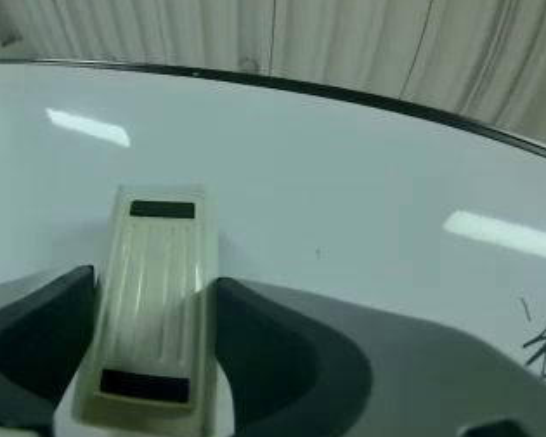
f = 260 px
What distance separates the point at x=314, y=78 from the camera? ~125 centimeters
Give a pixel on an eraser, and its distance along the optical axis in cm. x=151, y=278, 10 centimeters
How far is the point at x=325, y=45 from me, looking through this camera? ~111 centimeters
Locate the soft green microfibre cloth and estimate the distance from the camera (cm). not found
